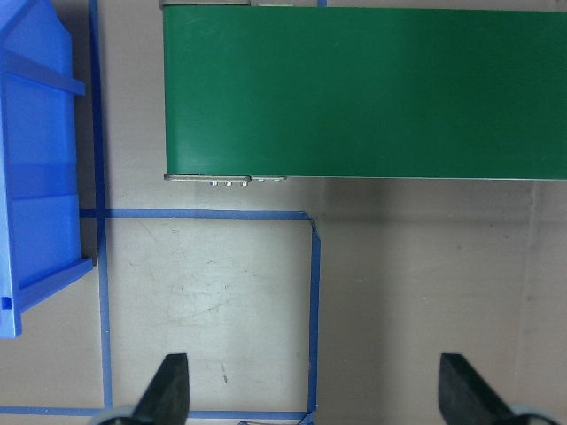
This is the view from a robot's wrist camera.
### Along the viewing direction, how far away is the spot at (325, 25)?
0.367 m

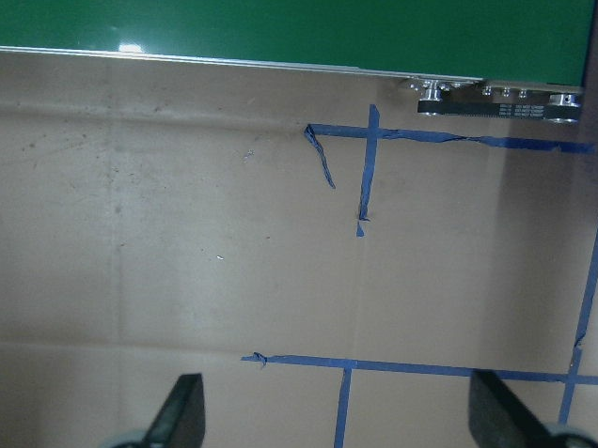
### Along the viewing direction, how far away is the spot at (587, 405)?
0.468 m

